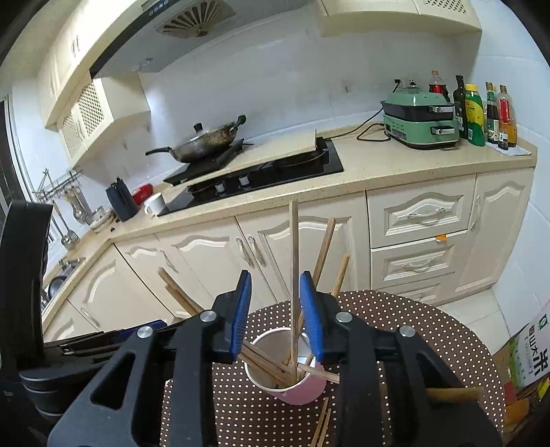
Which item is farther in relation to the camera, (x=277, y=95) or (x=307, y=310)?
(x=277, y=95)

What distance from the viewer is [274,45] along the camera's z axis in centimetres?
74.9

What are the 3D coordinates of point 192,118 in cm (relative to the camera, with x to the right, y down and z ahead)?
(-46.2, -59.5, 102.3)

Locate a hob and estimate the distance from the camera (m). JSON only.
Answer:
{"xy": [261, 175], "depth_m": 0.747}

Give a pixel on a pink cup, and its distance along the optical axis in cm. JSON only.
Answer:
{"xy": [303, 390], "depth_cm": 17.6}

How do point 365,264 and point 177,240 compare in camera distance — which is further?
point 177,240

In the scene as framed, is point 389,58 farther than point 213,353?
Yes

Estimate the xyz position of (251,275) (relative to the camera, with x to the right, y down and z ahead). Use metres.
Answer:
(-0.089, 0.199, 0.806)

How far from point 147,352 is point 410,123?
2.553ft

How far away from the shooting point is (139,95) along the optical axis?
0.903m

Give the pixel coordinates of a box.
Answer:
(526, 358)

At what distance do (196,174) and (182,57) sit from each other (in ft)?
2.488

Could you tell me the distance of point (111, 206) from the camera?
1.241 m

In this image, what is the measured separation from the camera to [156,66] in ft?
2.606

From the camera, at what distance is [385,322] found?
27.6cm

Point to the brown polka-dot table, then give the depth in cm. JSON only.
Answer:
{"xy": [429, 330], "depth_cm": 22.8}

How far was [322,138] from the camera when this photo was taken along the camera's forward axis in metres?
0.784

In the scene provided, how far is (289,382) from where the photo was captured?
0.199 m

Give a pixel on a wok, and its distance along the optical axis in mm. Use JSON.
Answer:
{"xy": [203, 141], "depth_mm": 736}

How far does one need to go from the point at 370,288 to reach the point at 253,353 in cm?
69.1

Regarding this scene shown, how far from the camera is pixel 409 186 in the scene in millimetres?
496

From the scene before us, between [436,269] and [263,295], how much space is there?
0.734m
